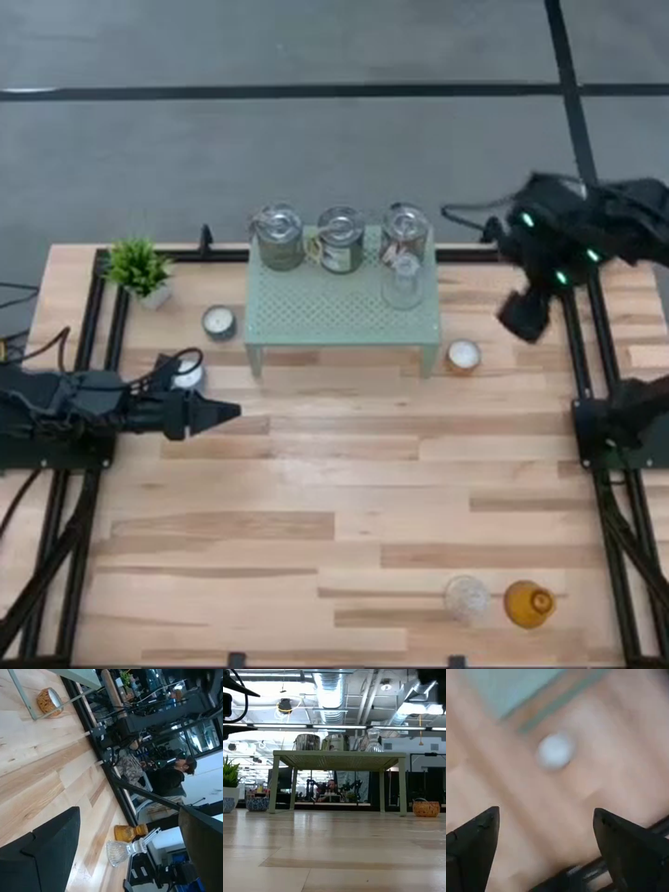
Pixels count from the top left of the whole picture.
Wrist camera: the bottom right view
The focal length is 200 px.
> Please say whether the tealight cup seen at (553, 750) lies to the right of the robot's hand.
yes
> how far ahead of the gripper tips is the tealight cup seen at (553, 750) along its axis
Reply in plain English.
Roughly 235 mm ahead of the tips.
